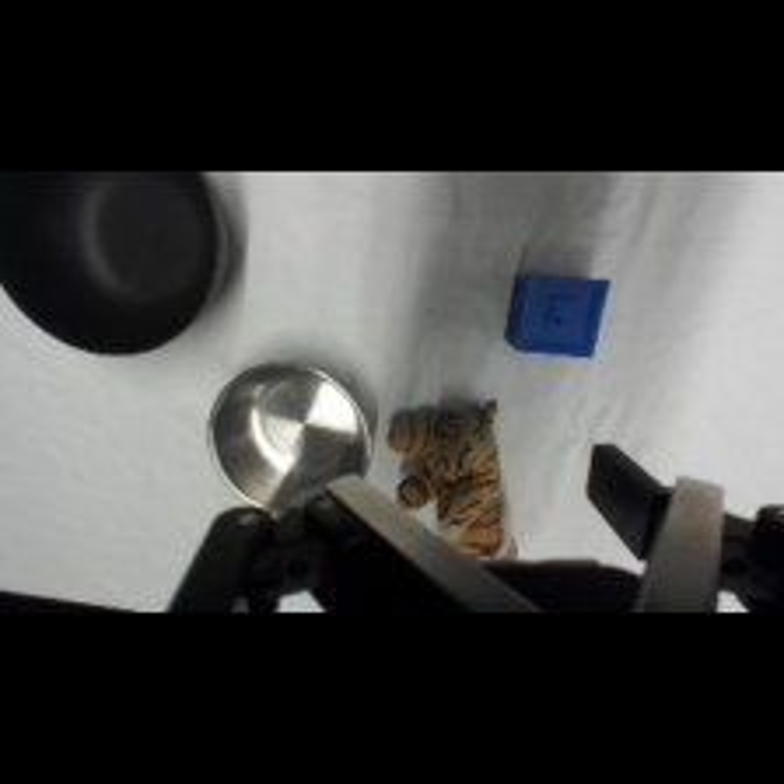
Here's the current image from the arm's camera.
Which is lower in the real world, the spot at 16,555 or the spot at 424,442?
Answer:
the spot at 16,555
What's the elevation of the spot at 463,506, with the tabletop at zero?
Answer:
~58 millimeters
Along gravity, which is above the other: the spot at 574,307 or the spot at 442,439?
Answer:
the spot at 574,307
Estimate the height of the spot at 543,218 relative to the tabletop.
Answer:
~0 millimeters
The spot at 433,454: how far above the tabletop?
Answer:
~32 millimeters
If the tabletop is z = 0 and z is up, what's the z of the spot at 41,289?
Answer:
~35 millimeters
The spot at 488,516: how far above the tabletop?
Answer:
~38 millimeters
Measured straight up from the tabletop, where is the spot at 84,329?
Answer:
~39 millimeters
